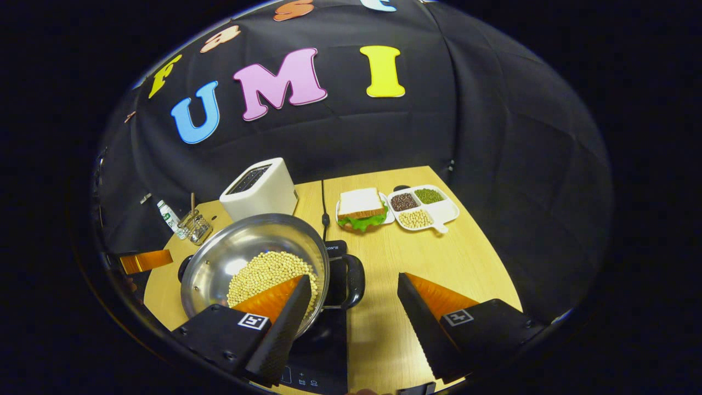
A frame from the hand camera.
Depth estimate for the sandwich plate at pixel (361, 208), please.
(A) 15 inches (B) 10 inches (C) 36 inches (D) 23 inches
=> A
Is the divided dish at pixel (422, 207) located more distant from the camera compared to the point at (324, 92)?
(A) Yes (B) No
=> B
Give me the depth of the point at (213, 153).
(A) 12 inches (B) 25 inches
=> B
Going by depth from the camera, is the point at (210, 201) the nearer one relative to the point at (356, 320)?
(A) No (B) Yes
=> A
what depth is the point at (328, 141) at
(A) 81 inches (B) 39 inches (C) 27 inches (D) 56 inches
=> C
Estimate the camera's range to the point at (423, 182).
(A) 20 inches (B) 11 inches (C) 6 inches
=> A
Determine whether the point at (256, 123) is positioned at a distance of less than 58 inches from the camera.
(A) Yes (B) No
=> A
